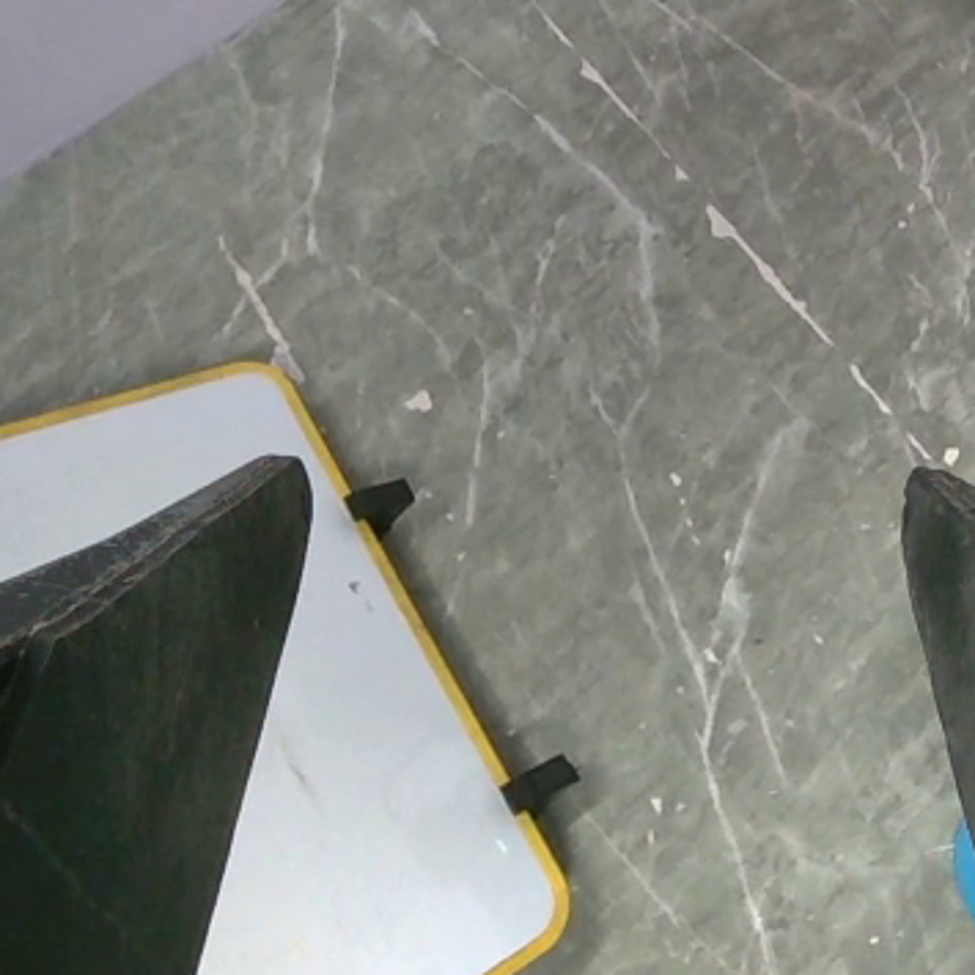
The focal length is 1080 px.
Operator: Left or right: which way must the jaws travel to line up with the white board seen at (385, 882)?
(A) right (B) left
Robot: B
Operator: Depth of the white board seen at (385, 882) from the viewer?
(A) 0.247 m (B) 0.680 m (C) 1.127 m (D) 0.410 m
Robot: D
